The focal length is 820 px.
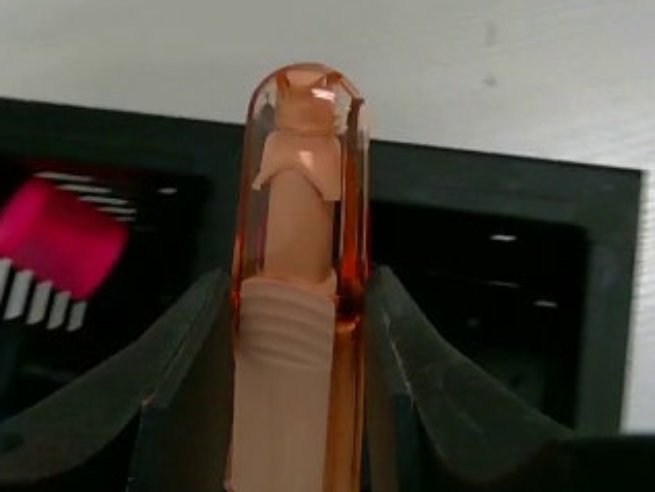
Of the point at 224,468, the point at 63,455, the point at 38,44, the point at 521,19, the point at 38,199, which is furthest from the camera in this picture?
the point at 38,44

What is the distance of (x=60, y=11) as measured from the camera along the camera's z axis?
0.383 metres

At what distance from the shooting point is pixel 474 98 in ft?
1.086

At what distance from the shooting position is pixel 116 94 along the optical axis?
366 millimetres

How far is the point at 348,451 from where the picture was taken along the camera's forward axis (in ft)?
0.472

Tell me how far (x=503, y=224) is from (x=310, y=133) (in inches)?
2.55

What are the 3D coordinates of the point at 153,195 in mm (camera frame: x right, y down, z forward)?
(-47, -14, 221)

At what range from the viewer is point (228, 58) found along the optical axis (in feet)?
1.176

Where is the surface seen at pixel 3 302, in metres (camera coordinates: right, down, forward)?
(-0.091, 0.016, 0.230)

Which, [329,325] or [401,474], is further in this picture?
[329,325]

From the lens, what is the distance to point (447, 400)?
8.7 centimetres

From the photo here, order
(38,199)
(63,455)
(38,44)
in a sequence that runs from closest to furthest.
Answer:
(63,455), (38,199), (38,44)

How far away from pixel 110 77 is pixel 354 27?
0.114m

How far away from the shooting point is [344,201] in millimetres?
146

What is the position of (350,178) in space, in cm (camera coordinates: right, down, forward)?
(0.4, -1.2, 14.7)

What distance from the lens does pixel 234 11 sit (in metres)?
0.363

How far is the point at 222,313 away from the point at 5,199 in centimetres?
13.6

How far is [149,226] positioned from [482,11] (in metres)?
0.179

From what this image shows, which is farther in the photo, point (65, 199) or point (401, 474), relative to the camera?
point (65, 199)

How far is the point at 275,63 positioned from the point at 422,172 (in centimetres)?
17.8

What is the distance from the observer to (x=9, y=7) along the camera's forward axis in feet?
1.277

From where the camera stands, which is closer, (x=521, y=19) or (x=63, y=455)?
(x=63, y=455)

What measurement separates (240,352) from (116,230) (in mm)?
112
